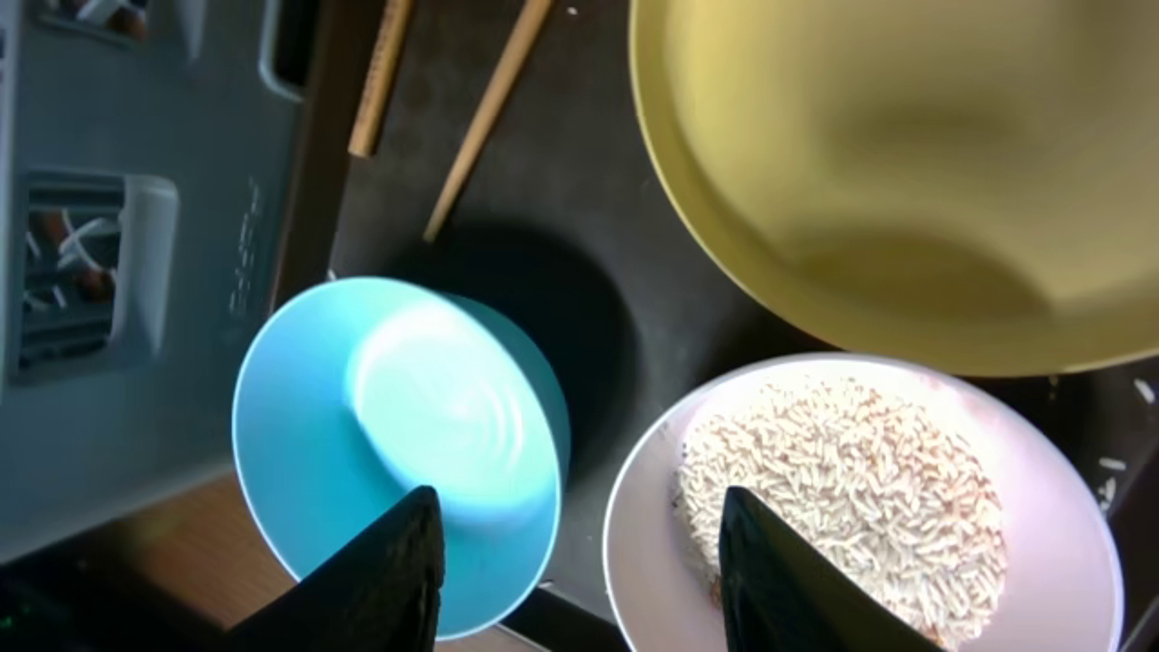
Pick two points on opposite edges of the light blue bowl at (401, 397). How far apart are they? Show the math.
True span: about 11.9 cm
Edge pixels: (240, 379), (559, 513)
Span in the image = sqrt((559 - 240)^2 + (513 - 379)^2) = 346 px
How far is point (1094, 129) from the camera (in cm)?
15.6
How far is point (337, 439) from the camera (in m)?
0.231
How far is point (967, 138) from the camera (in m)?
0.165
